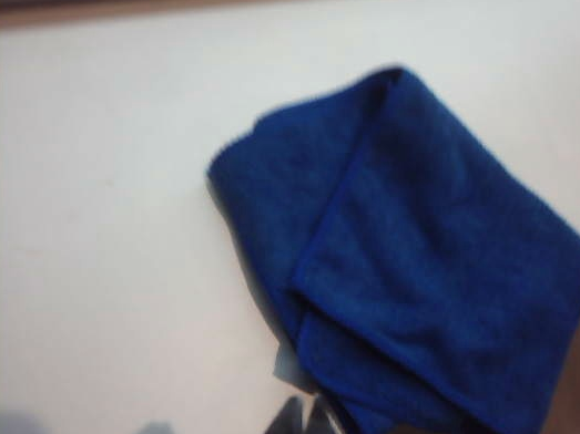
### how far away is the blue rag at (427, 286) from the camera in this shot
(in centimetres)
23.9 cm, roughly.

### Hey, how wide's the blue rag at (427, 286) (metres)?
0.192 m or so.

